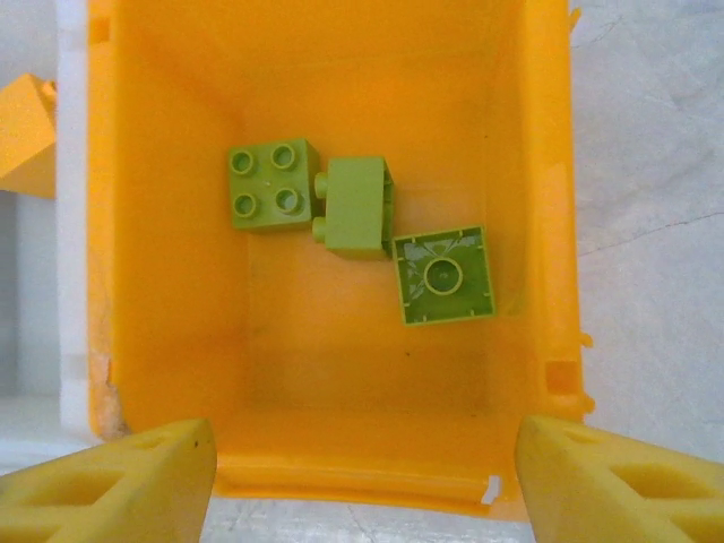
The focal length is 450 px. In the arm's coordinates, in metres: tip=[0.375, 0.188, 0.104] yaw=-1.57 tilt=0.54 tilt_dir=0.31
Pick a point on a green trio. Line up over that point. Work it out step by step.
Green trio: at (355, 204)
Spot straight below the gripper: (401, 372)
Offset right in the picture ≈ -0.012 m
Offset up in the picture ≈ 0.061 m
Picture right, in the arm's axes = (cos(yaw), sin(yaw)) = (cos(-1.57), sin(-1.57)) = (0.001, -1.000)
Picture up, in the arm's axes = (-sin(yaw), cos(yaw)) = (1.000, 0.001)
Move = offset right × picture right + offset up × picture up = -0.012 × (0.001, -1.000) + 0.061 × (1.000, 0.001) = (0.061, 0.012) m
Target = tip + move = (0.375, 0.188) + (0.061, 0.012) = (0.436, 0.200) m
Distance to move = √(0.061² + 0.012²) = 0.062 m
Already lined up (within 0.02 m)? 0.062 ≥ 0.02, so no
